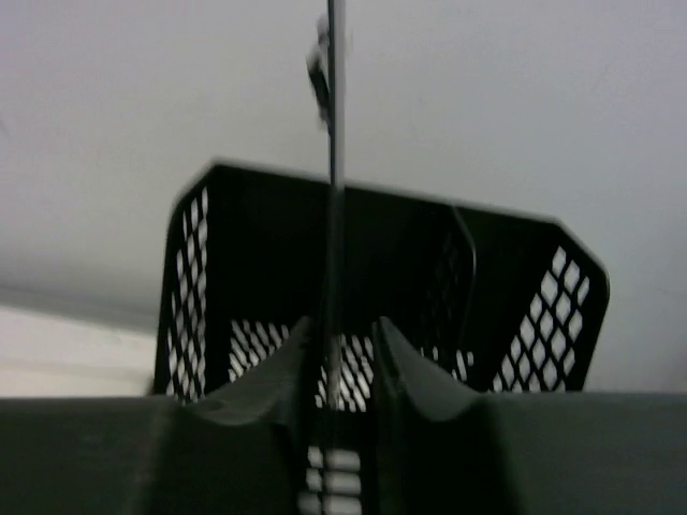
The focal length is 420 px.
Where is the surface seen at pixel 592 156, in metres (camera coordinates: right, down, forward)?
(0.264, -0.113, 0.453)

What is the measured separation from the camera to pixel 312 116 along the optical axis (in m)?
0.450

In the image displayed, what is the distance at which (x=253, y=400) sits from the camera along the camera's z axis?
0.256 feet

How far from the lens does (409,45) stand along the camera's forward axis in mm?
413

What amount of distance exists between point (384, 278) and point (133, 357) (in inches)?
11.93

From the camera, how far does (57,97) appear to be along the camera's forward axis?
1.484 feet

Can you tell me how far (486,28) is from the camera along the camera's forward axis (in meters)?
0.402

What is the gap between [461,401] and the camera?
74mm

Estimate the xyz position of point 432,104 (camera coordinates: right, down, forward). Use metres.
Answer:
(0.087, -0.162, 0.438)

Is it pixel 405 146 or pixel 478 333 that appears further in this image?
pixel 405 146

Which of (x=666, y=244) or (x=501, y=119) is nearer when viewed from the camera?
(x=501, y=119)

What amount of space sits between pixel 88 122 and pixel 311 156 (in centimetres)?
25.1

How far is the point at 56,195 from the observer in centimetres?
50.7

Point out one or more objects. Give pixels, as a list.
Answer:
- board (334, 161)

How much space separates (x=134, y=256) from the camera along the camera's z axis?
54.1cm

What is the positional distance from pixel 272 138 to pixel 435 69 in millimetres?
186

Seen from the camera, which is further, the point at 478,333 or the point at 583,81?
the point at 583,81

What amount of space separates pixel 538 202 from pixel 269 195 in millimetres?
327
